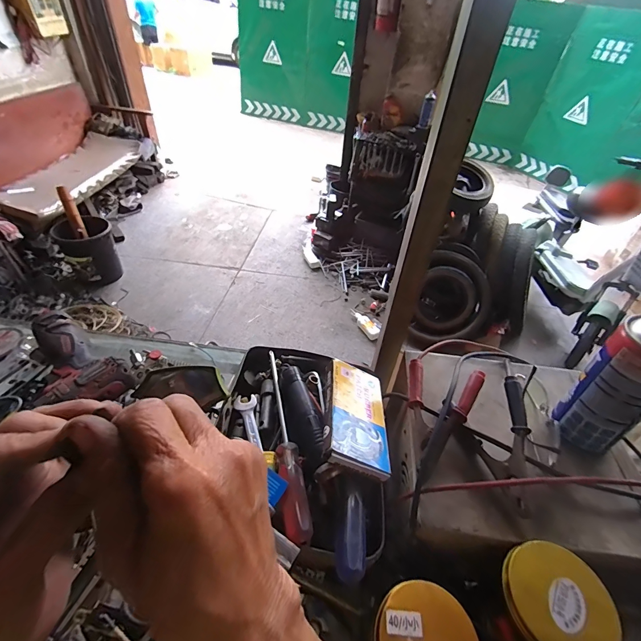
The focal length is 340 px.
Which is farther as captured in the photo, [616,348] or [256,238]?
[256,238]

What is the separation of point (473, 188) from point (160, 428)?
2445 mm

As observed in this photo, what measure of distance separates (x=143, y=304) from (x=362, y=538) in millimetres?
2161

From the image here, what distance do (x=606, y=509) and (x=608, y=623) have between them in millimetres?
112

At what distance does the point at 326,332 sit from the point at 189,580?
1932 millimetres

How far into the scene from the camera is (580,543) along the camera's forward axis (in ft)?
1.054

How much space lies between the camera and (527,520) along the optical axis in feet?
1.106

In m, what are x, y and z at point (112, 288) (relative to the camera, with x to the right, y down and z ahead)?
(-1.355, -0.210, 2.206)

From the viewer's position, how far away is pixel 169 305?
2127mm

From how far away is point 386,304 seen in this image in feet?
7.361

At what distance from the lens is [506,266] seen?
6.864ft

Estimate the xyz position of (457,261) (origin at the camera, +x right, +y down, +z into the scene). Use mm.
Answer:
(826, -357, 2035)

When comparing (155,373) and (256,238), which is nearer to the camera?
(155,373)

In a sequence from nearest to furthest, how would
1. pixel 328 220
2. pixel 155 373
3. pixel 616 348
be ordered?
1. pixel 616 348
2. pixel 155 373
3. pixel 328 220

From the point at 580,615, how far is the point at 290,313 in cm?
199.1

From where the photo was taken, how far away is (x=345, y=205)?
278.4 centimetres

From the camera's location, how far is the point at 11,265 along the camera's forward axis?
1.871m

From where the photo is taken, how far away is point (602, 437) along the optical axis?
1.204 feet

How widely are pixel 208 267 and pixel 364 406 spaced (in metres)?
2.332

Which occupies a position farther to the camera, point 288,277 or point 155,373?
point 288,277

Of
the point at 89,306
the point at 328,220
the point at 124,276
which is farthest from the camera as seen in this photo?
the point at 328,220

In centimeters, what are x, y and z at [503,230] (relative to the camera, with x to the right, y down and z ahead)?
(115.3, -56.8, 213.3)

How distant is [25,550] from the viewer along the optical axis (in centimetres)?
15.1
